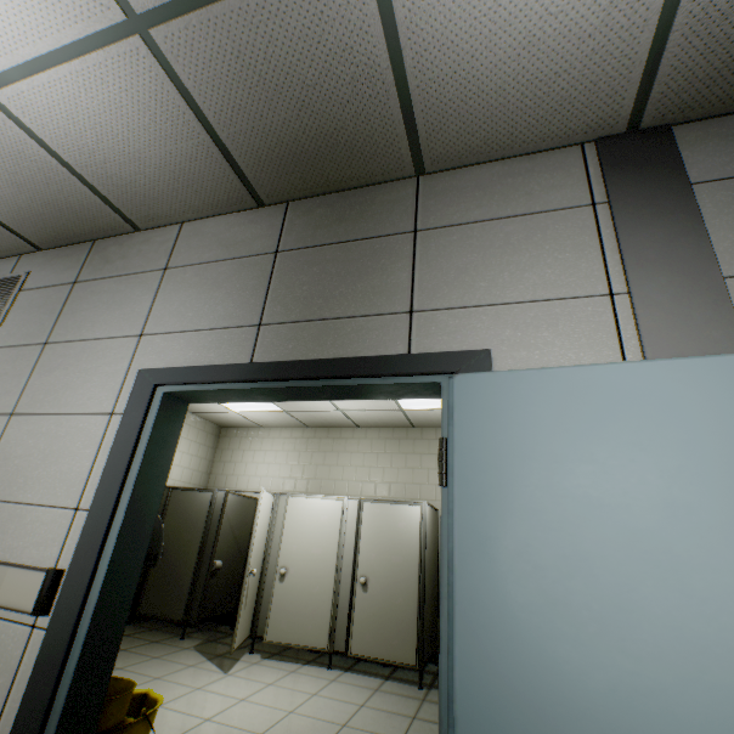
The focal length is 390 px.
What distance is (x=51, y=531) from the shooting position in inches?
74.9

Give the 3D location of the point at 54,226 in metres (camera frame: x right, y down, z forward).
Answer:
(-2.25, -1.01, 2.79)

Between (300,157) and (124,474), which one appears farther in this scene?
(300,157)

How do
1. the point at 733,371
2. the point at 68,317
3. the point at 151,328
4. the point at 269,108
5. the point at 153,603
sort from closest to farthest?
1. the point at 733,371
2. the point at 269,108
3. the point at 151,328
4. the point at 68,317
5. the point at 153,603

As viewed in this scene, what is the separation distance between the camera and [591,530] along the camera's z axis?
115 cm

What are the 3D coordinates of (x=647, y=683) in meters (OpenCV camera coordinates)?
(0.70, 0.79, 0.98)

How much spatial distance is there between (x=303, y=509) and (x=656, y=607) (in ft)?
16.0

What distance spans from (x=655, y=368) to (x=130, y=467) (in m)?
2.26

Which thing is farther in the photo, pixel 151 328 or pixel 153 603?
pixel 153 603

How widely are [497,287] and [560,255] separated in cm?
30

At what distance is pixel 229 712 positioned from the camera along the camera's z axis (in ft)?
10.9

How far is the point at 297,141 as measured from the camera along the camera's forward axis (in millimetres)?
2022

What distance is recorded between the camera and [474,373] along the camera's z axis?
1486 mm

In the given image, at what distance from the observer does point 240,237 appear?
2415 mm

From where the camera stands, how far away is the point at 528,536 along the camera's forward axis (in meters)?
1.20

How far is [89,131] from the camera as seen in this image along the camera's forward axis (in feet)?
6.80

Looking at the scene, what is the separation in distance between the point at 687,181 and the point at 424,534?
4.41 m

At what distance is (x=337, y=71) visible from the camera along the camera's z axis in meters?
1.70

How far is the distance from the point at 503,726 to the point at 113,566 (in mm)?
1672

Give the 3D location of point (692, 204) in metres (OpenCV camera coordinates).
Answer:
(1.32, -0.66, 1.59)

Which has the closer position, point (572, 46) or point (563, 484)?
point (563, 484)

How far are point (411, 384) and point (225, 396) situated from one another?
1022 mm

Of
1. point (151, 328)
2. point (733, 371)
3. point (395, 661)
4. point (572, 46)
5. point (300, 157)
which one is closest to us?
point (733, 371)
